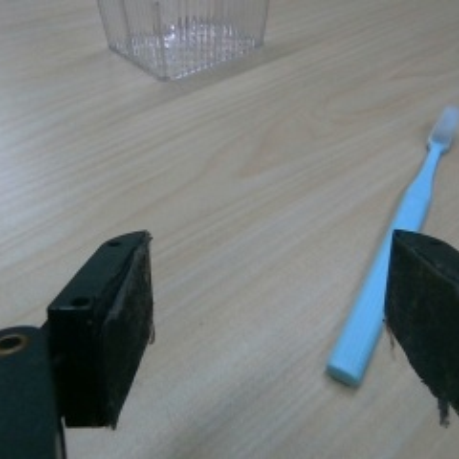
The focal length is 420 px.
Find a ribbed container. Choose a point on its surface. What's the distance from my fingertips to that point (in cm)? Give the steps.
Where the fingertips would meet: pixel (272, 257), depth: about 11.4 cm
Ribbed container: pixel (184, 33), depth: about 26.9 cm
Forward = object depth - fingertip depth = 26.9 - 11.4 = 15.5 cm
Right of the fingertips: about -4.4 cm
Down from the fingertips: about -13.5 cm
Total distance = sqrt(forward^2 + right^2 + down^2) = sqrt(15.5^2 + (-4.4)^2 + (-13.5)^2) = 21.0 cm
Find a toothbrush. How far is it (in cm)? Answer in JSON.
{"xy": [368, 312], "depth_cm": 16.6}
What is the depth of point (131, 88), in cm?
28.7
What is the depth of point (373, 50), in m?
0.364
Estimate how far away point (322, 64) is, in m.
0.339
